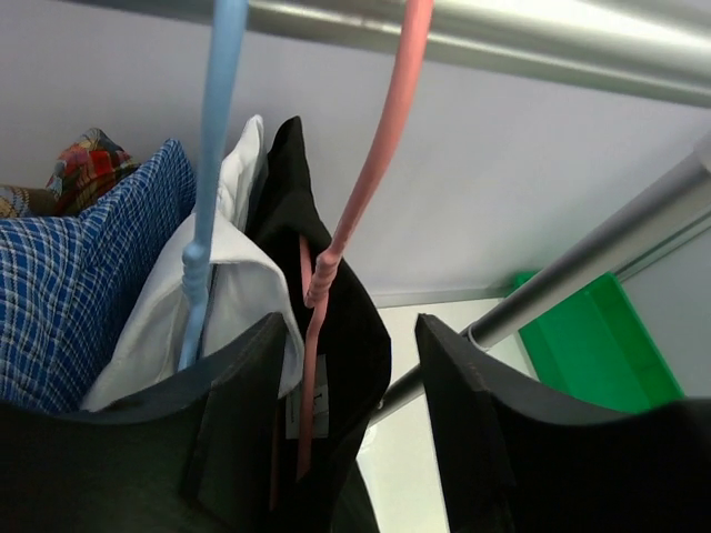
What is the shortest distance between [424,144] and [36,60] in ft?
0.995

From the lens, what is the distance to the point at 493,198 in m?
0.530

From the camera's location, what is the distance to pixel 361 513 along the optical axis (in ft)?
1.500

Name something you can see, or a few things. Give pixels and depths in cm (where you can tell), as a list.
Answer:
- white shirt [239,289]: 14.3 cm
- light blue hanger [217,133]
- blue checked shirt [78,279]: 15.8 cm
- pink hanger [378,146]

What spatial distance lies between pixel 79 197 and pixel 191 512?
0.712 feet

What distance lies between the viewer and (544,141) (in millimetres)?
460

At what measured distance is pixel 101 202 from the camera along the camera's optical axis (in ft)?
0.619

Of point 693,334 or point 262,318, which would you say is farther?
point 693,334

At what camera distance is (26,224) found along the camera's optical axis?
0.140 m

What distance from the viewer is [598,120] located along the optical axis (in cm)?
45.2

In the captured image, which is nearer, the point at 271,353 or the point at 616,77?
the point at 616,77

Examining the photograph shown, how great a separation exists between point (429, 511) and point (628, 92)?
1.814ft

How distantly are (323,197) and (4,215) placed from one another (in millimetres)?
304

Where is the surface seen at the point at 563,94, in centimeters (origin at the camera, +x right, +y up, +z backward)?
(19.5, 16.6, -40.5)

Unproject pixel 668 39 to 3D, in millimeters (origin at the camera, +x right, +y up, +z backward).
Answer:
(66, 49, -91)

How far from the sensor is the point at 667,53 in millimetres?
93

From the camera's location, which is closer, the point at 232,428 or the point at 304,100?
the point at 232,428

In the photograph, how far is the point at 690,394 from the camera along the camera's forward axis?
2.522 ft
